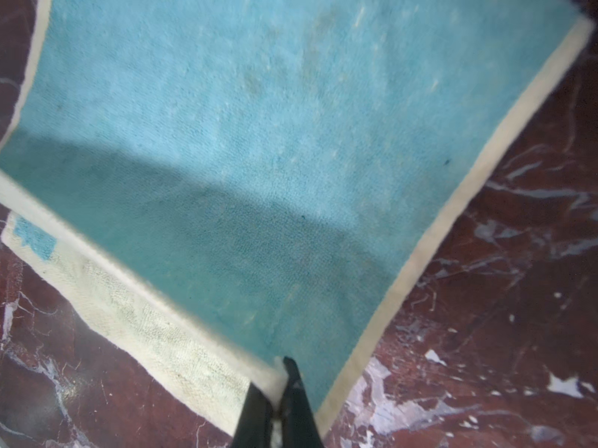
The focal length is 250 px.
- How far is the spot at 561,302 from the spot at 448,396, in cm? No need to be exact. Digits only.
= 6
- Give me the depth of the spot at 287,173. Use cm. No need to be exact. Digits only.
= 13
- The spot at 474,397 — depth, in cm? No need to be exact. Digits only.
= 13
